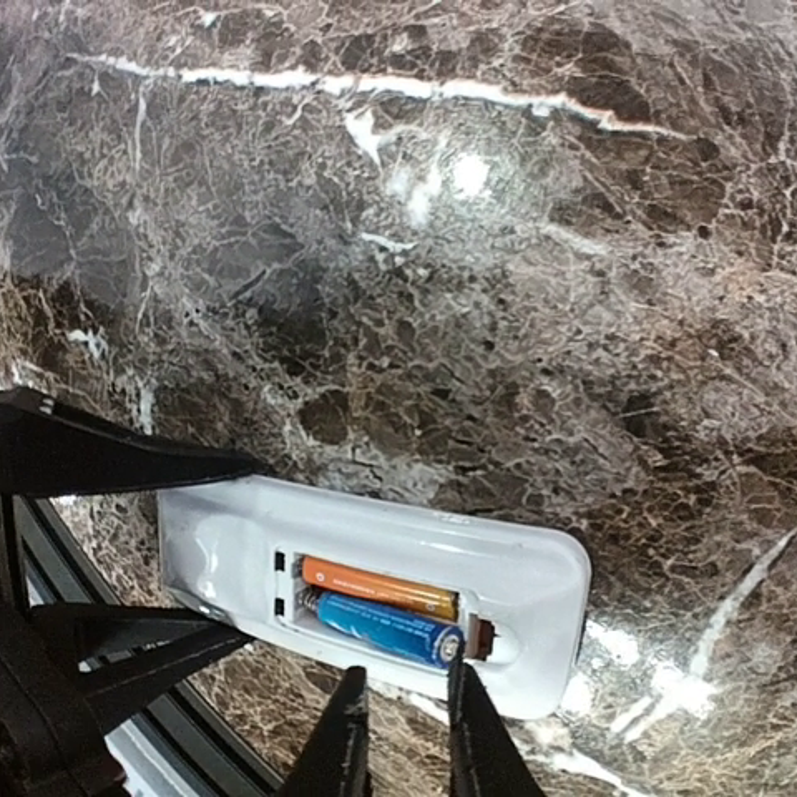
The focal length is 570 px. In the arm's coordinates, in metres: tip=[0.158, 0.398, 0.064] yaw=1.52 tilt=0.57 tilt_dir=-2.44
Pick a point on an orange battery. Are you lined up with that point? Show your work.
Orange battery: pixel (434, 601)
Spot straight below the gripper: (467, 619)
Offset right in the image ≈ -0.008 m
Offset up in the image ≈ 0.003 m
Image right, in the arm's axes = (cos(yaw), sin(yaw)) = (cos(1.52), sin(1.52)) = (0.051, 0.999)
Image up, in the arm's axes = (-sin(yaw), cos(yaw)) = (-0.999, 0.051)
Move = offset right · image right + offset up · image up = -0.008 · (0.051, 0.999) + 0.003 · (-0.999, 0.051) = (-0.003, -0.008) m
Goal = tip + move = (0.158, 0.398) + (-0.003, -0.008) = (0.155, 0.390) m
Distance to move = √((-0.003)² + (-0.008)²) = 0.009 m
Lined up (within 0.02 m)? 0.009 < 0.02, so yes
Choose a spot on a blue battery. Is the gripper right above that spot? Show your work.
Blue battery: pixel (415, 638)
Spot straight below the gripper: (467, 619)
Offset right in the image ≈ -0.012 m
Offset up in the image ≈ -0.006 m
Image right, in the arm's axes = (cos(yaw), sin(yaw)) = (cos(1.52), sin(1.52)) = (0.051, 0.999)
Image up, in the arm's axes = (-sin(yaw), cos(yaw)) = (-0.999, 0.051)
Move = offset right · image right + offset up · image up = -0.012 · (0.051, 0.999) + (-0.006) · (-0.999, 0.051) = (0.005, -0.012) m
Goal = tip + move = (0.158, 0.398) + (0.005, -0.012) = (0.163, 0.386) m
Distance to move = √(0.005² + (-0.012)²) = 0.013 m
Lined up (within 0.02 m)? 0.013 < 0.02, so yes
